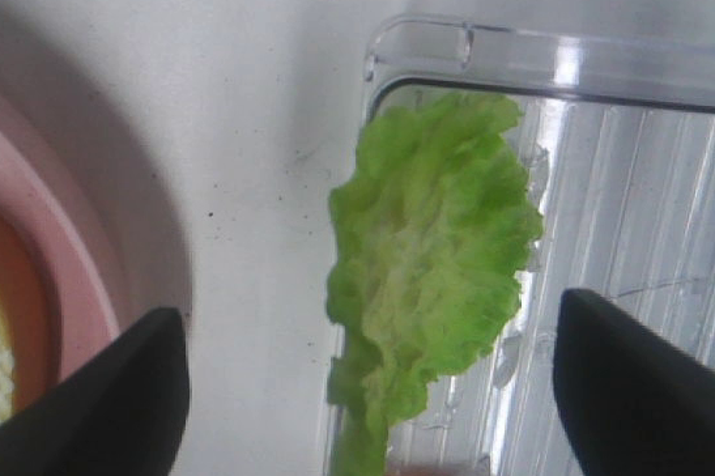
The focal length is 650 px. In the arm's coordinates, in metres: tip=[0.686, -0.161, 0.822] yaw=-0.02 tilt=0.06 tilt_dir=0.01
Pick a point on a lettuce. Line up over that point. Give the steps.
Lettuce: pixel (435, 222)
Going straight down, the gripper lands at: (360, 344)
Error right in the picture ≈ 0.026 m
Error up in the picture ≈ -0.003 m
Picture right, in the arm's axes = (cos(yaw), sin(yaw)) = (cos(-0.02), sin(-0.02)) = (1.000, -0.020)
Picture up, in the arm's axes = (-sin(yaw), cos(yaw)) = (0.020, 1.000)
Move = error right * picture right + error up * picture up = 0.026 * (1.000, -0.020) + (-0.003) * (0.020, 1.000) = (0.026, -0.004) m
New position = tip + move = (0.686, -0.161) + (0.026, -0.004) = (0.712, -0.165) m
Length of the move = sqrt(0.026^2 + (-0.004)^2) = 0.026 m
Lined up already (within 0.02 m)? 0.026 >= 0.02, so no
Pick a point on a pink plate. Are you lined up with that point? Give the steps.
Pink plate: pixel (59, 216)
Going straight down, the gripper lands at: (360, 344)
Error right in the picture ≈ -0.068 m
Error up in the picture ≈ 0.007 m
Picture right, in the arm's axes = (cos(yaw), sin(yaw)) = (cos(-0.02), sin(-0.02)) = (1.000, -0.020)
Picture up, in the arm's axes = (-sin(yaw), cos(yaw)) = (0.020, 1.000)
Move = error right * picture right + error up * picture up = -0.068 * (1.000, -0.020) + 0.007 * (0.020, 1.000) = (-0.068, 0.008) m
New position = tip + move = (0.686, -0.161) + (-0.068, 0.008) = (0.618, -0.153) m
Length of the move = sqrt((-0.068)^2 + 0.008^2) = 0.068 m
Lined up (within 0.02 m)? 0.068 >= 0.02, so no
